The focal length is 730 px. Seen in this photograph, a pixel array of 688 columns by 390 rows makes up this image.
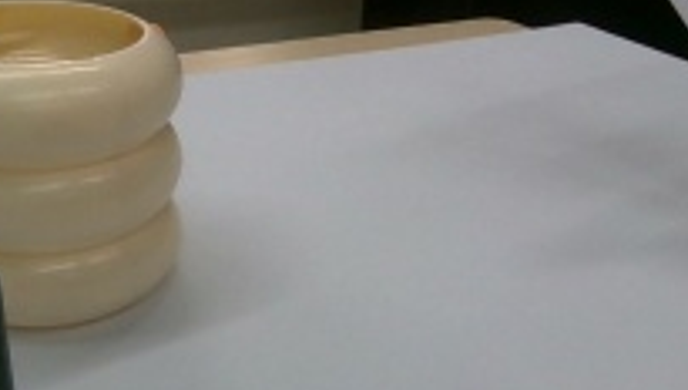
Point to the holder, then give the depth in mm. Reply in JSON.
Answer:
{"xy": [31, 166], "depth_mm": 226}

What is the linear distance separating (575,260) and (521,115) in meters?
0.182

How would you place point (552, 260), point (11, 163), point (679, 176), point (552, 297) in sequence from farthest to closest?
point (679, 176), point (552, 260), point (552, 297), point (11, 163)

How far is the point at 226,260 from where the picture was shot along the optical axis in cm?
31.6

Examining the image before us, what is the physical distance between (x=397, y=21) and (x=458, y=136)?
1202 millimetres

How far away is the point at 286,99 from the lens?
0.492m

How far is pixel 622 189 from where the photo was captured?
0.425m

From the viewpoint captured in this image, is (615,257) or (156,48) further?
(615,257)

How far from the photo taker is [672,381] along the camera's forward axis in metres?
0.280

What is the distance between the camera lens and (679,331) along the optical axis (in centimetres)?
31.0

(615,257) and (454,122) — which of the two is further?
(454,122)

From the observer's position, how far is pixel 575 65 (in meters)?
0.620

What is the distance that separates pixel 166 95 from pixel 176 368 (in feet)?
0.315

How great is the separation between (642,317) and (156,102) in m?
0.218

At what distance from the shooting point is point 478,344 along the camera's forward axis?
285mm

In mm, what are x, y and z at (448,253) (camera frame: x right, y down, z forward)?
(48, 28, 343)

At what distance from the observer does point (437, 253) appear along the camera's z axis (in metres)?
0.342

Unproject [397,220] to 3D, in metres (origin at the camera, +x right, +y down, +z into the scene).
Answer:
(0.026, 0.013, 0.365)
